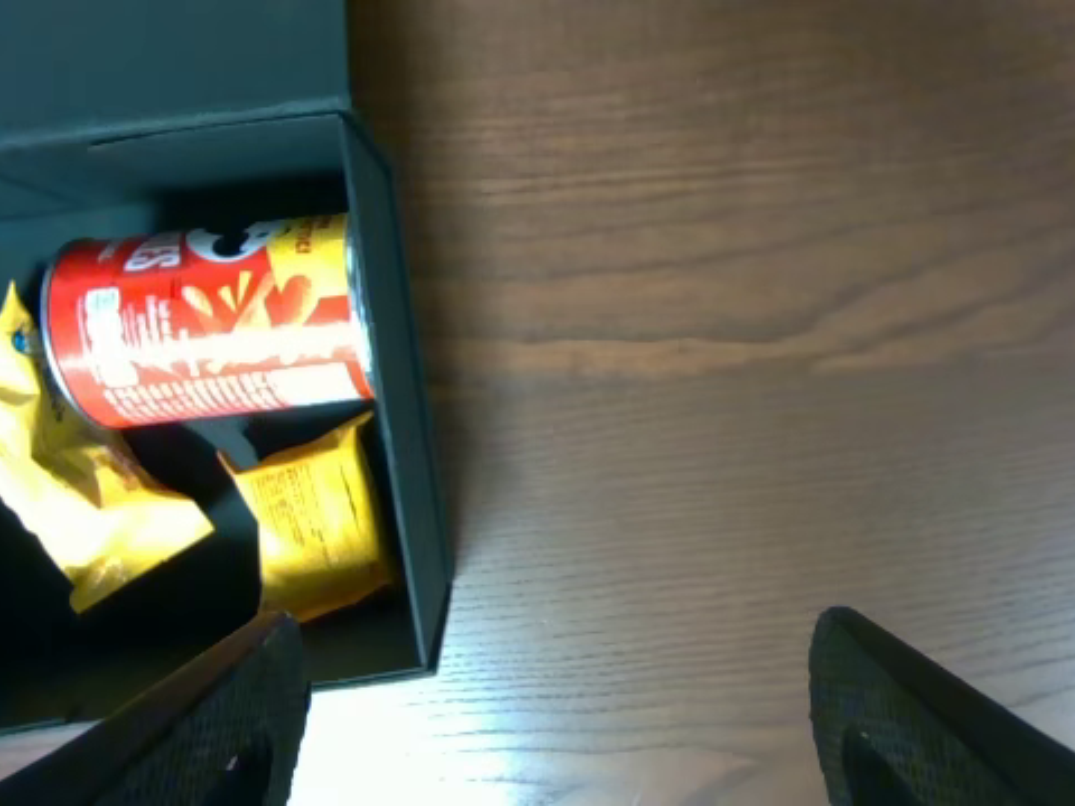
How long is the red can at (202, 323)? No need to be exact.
10 centimeters
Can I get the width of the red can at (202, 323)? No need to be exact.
6 centimeters
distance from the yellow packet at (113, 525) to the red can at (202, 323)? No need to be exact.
9 centimeters
